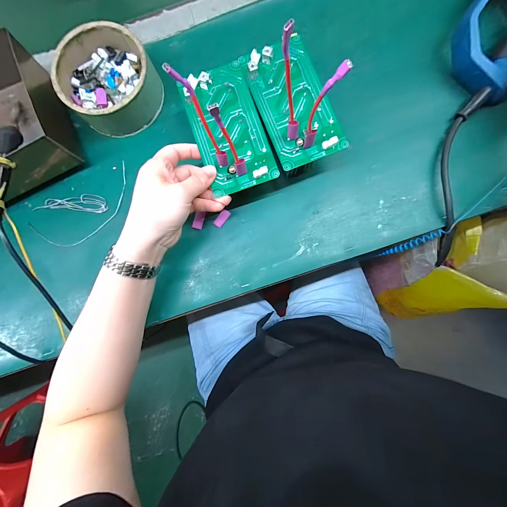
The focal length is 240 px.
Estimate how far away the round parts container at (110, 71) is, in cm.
32.6
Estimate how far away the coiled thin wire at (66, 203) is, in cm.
33.9
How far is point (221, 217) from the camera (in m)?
0.323
